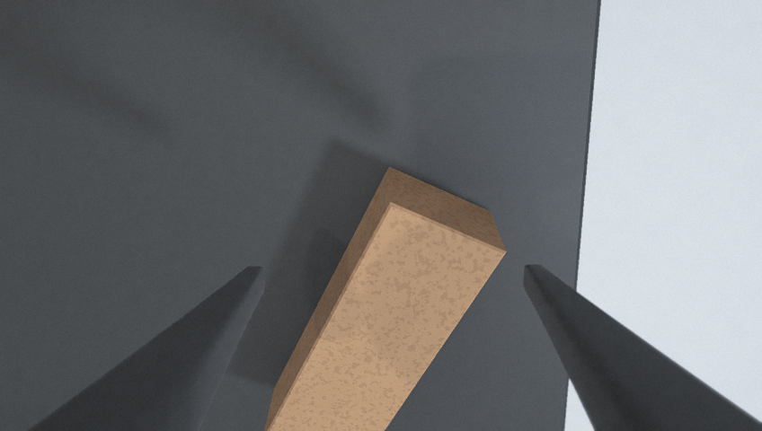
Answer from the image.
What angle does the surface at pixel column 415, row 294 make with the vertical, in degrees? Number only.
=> 90
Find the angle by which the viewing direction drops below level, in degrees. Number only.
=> 63
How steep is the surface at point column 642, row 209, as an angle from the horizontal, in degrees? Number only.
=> 0
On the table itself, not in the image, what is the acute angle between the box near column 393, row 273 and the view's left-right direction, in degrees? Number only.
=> 65
